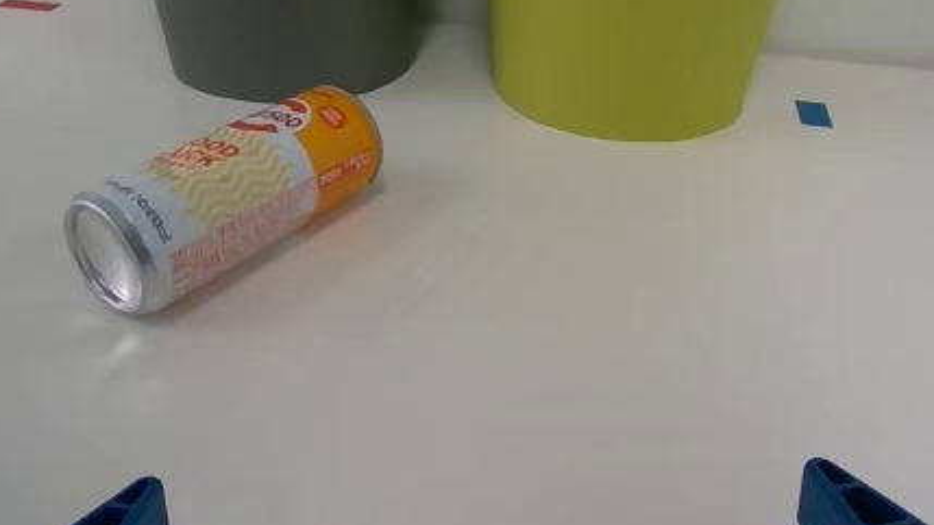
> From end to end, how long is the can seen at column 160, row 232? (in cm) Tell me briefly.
About 14.1cm.
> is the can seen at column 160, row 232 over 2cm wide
yes
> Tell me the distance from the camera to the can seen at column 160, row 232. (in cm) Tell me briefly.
Somewhere near 30.8cm.
